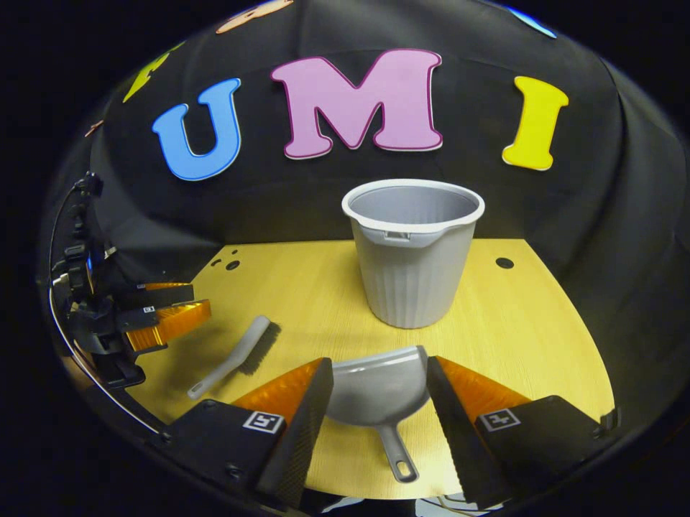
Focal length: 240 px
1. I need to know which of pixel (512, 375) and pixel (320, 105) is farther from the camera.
Of pixel (512, 375) and pixel (320, 105), the more remote from the camera is pixel (320, 105).
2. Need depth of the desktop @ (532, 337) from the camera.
The distance between the camera and the desktop @ (532, 337) comes out to 31 cm.
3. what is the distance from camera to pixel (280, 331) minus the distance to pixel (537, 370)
How much farther pixel (280, 331) is than pixel (537, 370) from the camera: 19 cm.
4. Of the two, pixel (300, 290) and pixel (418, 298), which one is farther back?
Between pixel (300, 290) and pixel (418, 298), the greater distance from the camera belongs to pixel (300, 290).
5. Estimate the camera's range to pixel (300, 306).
Along the camera's viewing axis, pixel (300, 306) is 49 cm out.
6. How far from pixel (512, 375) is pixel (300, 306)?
The distance from pixel (300, 306) to pixel (512, 375) is 45 cm.
